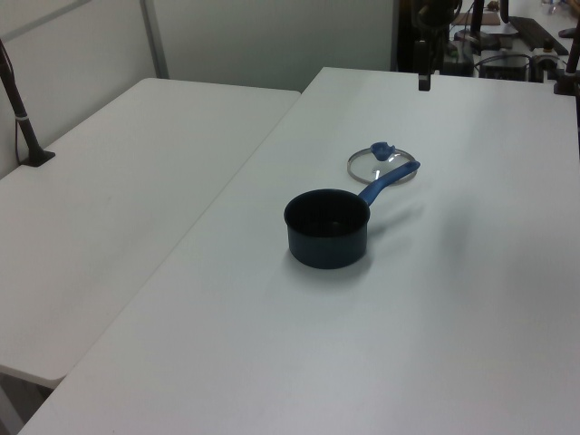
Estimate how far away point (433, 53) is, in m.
1.016
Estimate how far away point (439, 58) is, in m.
1.101
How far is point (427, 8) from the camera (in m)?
0.979
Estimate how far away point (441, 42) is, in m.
1.055
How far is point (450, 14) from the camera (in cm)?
98.5
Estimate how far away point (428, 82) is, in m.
1.042
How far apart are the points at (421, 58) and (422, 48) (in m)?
0.018
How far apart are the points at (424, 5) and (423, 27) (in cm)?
3.8
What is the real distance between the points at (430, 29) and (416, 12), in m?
0.039
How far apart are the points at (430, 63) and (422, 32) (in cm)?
5.8
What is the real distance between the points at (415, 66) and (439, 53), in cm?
12.0
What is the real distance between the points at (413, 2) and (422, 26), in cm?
4.6
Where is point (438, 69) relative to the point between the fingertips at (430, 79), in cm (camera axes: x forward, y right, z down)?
2.7, 2.1, -2.7
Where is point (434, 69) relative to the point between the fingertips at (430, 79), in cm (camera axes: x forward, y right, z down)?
3.0, 1.5, -2.8
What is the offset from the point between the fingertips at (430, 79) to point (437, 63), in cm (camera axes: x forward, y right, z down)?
2.0, 1.8, -3.6
